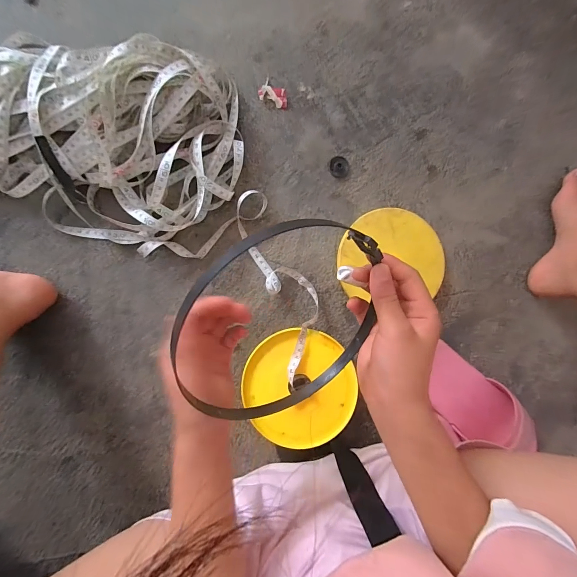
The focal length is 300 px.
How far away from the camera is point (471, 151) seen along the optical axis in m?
0.446

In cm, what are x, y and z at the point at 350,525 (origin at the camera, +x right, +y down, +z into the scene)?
(5.7, 21.8, 28.0)

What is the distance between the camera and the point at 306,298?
16.43 inches

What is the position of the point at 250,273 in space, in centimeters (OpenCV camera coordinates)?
(-5.2, -2.0, 41.1)

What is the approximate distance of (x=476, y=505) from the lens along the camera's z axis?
0.203 meters

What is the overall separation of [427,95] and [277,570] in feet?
1.908

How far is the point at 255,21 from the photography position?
0.417m

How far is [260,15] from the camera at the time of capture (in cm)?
41.7

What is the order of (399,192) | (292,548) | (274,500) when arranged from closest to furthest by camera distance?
(292,548) < (274,500) < (399,192)

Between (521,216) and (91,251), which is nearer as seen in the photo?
(91,251)

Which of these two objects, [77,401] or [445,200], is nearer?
[77,401]

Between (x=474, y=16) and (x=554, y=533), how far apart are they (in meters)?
0.624

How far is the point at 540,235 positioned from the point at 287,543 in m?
0.510

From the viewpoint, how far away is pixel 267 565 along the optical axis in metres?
0.272

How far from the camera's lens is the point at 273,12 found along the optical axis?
418mm

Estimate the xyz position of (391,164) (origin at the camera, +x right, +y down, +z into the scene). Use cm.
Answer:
(14.6, -17.6, 43.4)

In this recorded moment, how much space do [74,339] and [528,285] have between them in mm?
628

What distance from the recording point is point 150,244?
14.67 inches

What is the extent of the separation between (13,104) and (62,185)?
88mm

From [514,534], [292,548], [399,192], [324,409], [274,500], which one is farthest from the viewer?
[399,192]

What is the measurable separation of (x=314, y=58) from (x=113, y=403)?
1.770 ft

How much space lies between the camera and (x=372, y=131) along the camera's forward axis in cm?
43.2
